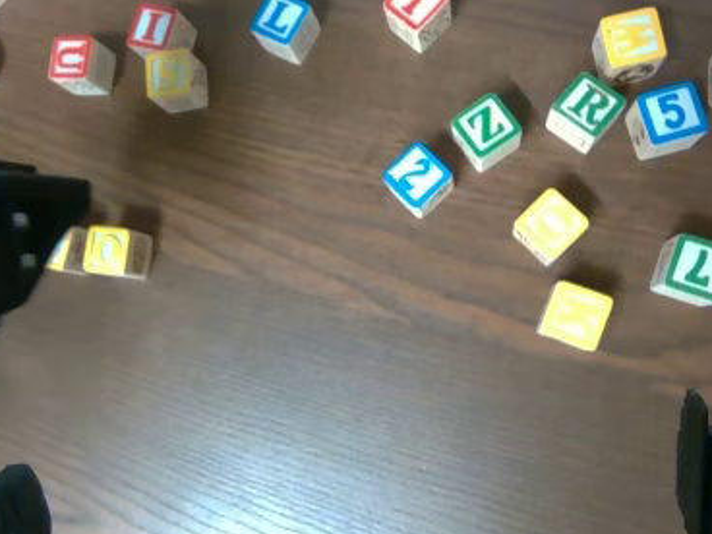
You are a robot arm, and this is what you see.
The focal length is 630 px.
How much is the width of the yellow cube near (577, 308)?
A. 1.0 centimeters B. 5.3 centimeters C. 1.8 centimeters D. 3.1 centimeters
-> D. 3.1 centimeters
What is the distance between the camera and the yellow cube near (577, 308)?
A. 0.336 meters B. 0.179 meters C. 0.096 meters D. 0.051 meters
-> A. 0.336 meters
